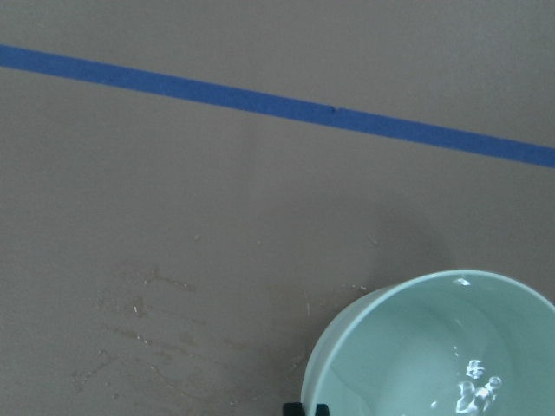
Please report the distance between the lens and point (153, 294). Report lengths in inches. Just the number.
7.6
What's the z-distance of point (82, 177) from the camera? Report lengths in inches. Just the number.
7.5
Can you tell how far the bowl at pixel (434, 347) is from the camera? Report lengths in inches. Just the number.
7.9
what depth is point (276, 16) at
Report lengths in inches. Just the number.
7.7
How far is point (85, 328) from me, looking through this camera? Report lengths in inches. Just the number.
7.5
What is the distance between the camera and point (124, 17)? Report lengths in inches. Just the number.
7.5
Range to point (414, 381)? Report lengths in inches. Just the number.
7.9
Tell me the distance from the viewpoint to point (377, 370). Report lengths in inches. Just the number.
7.9
